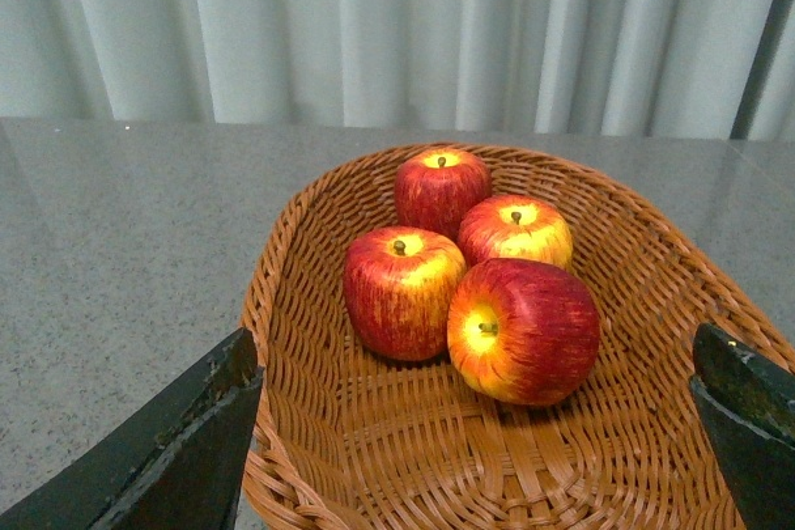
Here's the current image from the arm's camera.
| end effector lateral offset to the red-yellow apple at (524,317) | 3.7 centimeters to the right |
| the red-yellow apple at (524,317) distance along gripper axis | 9.5 centimeters |
